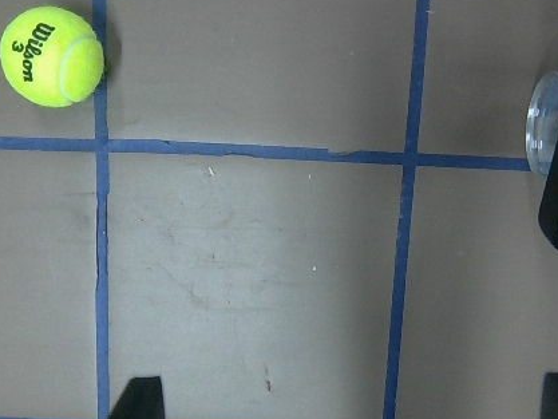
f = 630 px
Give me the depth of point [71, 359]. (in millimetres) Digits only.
521

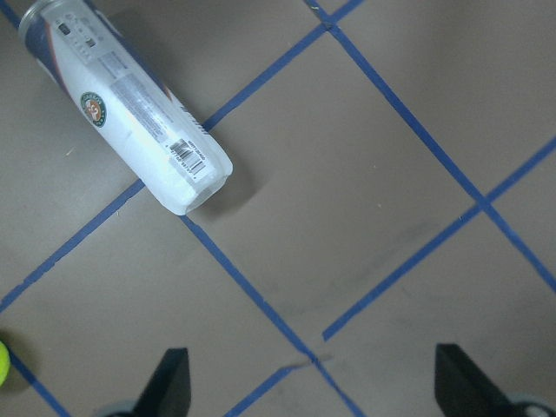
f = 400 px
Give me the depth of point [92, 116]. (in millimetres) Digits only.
350

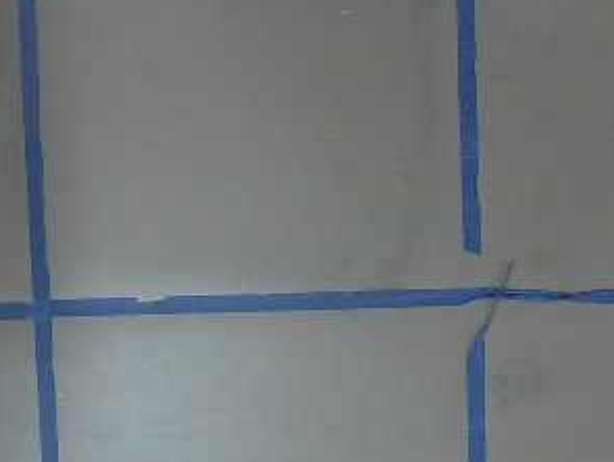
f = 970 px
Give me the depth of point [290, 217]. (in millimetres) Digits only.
547

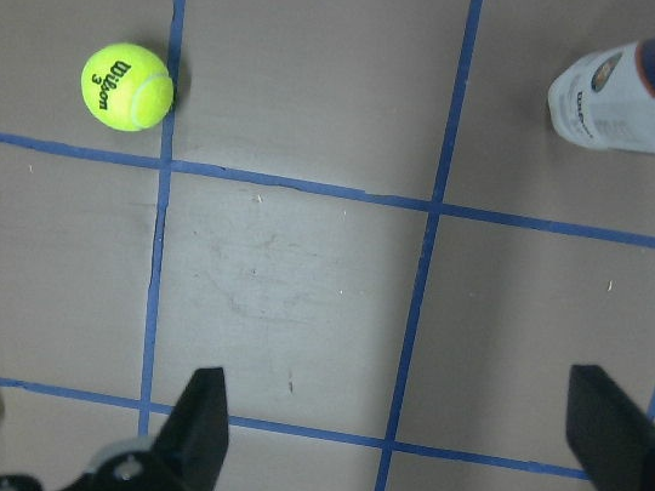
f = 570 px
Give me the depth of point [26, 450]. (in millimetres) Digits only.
583

